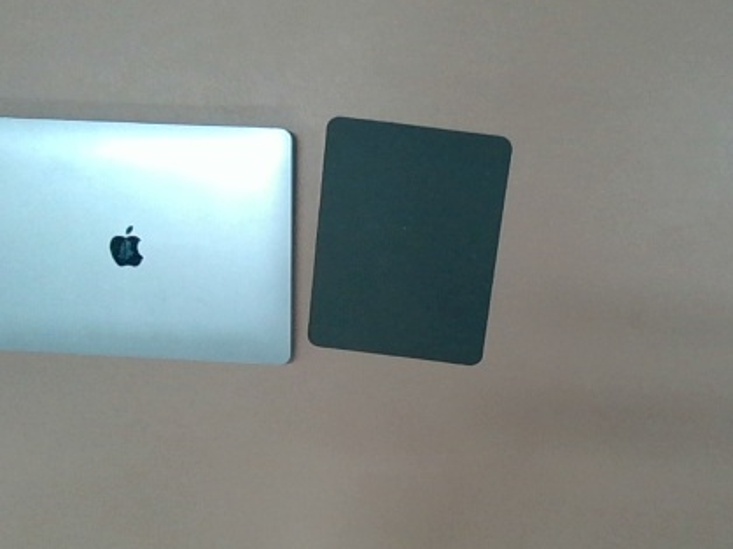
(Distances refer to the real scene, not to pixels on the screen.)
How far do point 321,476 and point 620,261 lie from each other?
348 mm

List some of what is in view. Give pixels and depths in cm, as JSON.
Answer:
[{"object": "closed silver laptop", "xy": [126, 238], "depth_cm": 63.4}]

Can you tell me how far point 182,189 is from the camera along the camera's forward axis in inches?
24.55

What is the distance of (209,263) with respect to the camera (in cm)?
62.9

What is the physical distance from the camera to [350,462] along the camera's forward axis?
64.6 cm

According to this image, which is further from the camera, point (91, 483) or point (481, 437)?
point (91, 483)

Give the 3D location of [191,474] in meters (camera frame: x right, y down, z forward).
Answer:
(-0.170, 0.196, 0.662)

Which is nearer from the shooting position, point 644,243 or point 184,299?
point 644,243

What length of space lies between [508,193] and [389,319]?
156 millimetres

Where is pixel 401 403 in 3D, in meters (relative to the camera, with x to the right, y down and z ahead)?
(0.033, 0.122, 0.634)

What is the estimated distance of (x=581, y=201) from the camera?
1.963 ft

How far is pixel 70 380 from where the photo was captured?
0.66 m

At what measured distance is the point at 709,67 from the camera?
1.890 feet

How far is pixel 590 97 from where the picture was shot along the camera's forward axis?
0.59 m

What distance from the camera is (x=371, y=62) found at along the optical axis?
23.76 inches

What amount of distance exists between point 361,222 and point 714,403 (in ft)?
1.22

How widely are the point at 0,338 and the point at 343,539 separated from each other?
0.38 meters
